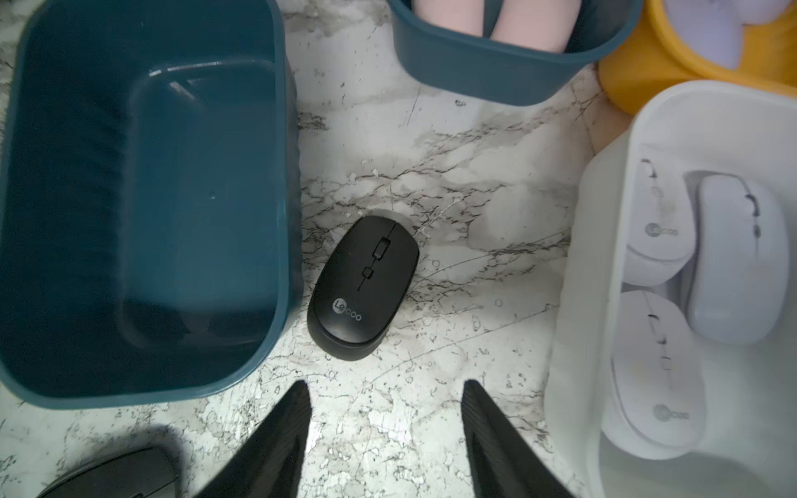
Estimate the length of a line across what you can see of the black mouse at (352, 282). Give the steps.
True span ~ 5.8 cm
Edges: (324, 267), (399, 306)
Apparent span = sqrt((399 - 324)**2 + (306 - 267)**2) = 85 px
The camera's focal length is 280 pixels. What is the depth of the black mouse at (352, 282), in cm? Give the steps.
Distance from the camera = focal length * true span / apparent span = 280 * 5.8 / 85 = 19.1 cm
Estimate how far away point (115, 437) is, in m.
0.202
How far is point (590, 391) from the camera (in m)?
0.147
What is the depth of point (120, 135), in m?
0.229
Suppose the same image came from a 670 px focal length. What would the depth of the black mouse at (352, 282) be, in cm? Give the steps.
Distance from the camera = focal length * true span / apparent span = 670 * 5.8 / 85 = 45.7 cm
